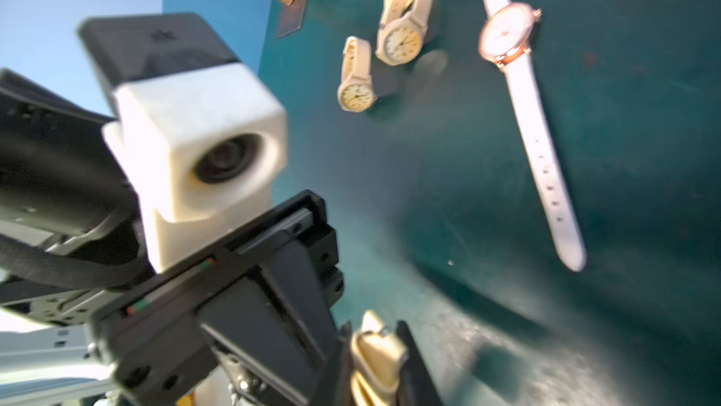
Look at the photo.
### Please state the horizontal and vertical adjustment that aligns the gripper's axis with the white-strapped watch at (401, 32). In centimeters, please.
Right 2.3 cm, then up 9.6 cm

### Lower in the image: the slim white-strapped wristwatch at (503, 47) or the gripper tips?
The gripper tips

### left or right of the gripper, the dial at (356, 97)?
Left

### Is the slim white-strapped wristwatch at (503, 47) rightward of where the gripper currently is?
Yes

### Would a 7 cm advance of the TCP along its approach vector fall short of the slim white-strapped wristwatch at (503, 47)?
Yes

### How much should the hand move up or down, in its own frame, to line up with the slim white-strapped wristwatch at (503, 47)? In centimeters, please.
Up 8.7 cm

